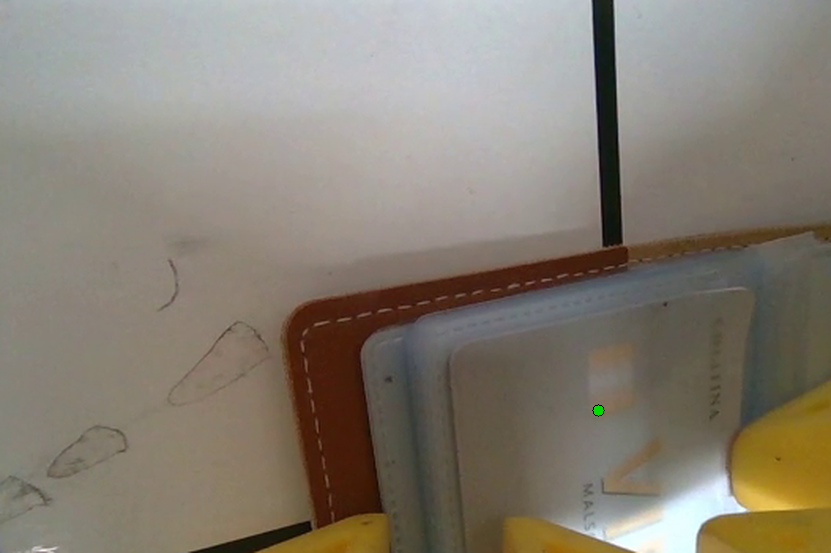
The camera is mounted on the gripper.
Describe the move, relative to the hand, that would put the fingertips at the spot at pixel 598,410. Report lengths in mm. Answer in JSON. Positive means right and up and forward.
{"right_mm": 23, "up_mm": 17, "forward_mm": 11}

